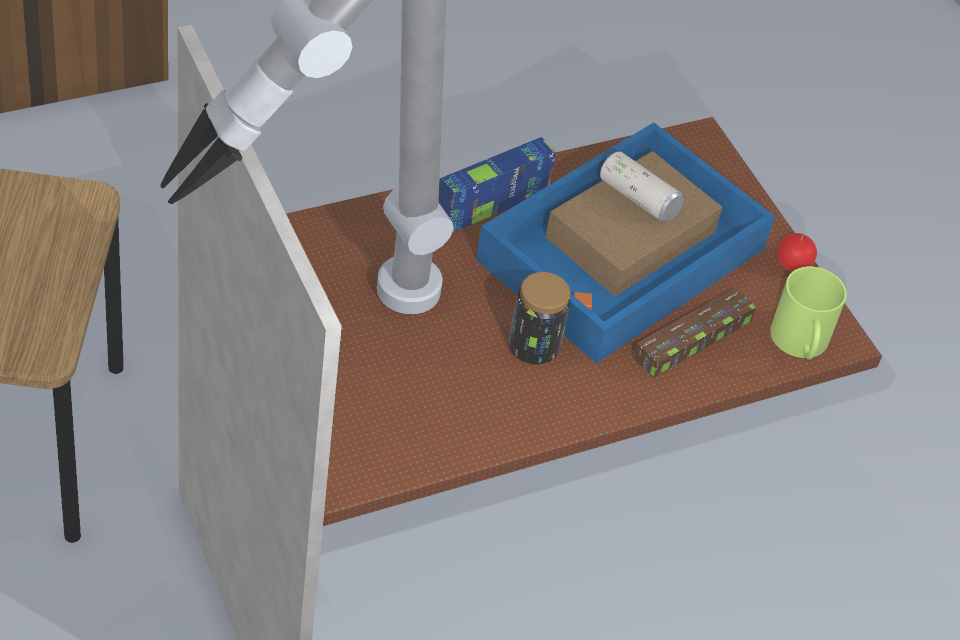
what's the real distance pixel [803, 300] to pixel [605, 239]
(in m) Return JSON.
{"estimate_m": 0.31}
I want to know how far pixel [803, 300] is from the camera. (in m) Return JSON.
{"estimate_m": 2.94}
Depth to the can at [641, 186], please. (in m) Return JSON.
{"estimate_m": 2.96}
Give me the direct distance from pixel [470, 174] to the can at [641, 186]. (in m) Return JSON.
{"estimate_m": 0.26}
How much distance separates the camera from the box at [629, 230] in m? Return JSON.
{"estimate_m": 2.95}
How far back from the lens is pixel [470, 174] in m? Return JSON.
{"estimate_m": 2.96}
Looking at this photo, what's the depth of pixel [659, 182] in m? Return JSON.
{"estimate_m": 2.96}
